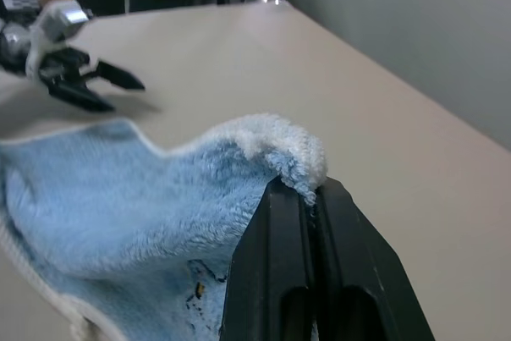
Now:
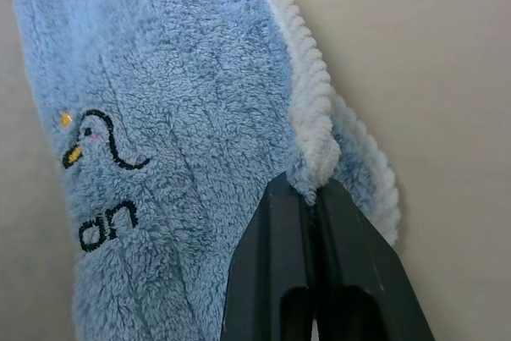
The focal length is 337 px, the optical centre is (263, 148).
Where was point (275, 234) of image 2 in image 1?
on the gripper
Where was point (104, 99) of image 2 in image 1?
out of view
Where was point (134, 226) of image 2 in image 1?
out of view
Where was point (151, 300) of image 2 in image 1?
out of view
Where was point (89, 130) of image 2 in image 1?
out of view
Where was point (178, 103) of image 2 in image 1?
out of view
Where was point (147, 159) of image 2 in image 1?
out of view
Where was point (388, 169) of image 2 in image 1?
out of view
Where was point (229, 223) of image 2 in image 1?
out of view
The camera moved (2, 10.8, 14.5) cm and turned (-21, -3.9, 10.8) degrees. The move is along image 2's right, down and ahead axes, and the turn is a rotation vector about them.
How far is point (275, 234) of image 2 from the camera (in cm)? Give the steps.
Same point in image 1: it moves with the camera, so can't triangulate
Depth ≈ 6.5 cm
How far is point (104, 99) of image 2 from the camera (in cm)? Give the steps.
Same point in image 1: out of view, so can't triangulate
Depth ≈ 12.9 cm
